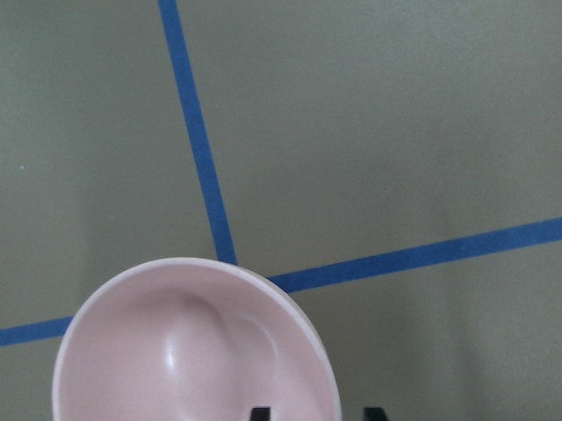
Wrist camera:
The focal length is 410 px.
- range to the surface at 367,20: 20 centimeters
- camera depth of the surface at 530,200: 19 centimeters
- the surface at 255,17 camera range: 21 centimeters
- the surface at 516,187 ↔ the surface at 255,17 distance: 15 centimeters
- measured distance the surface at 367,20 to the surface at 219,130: 9 centimeters
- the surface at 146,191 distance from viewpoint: 22 centimeters
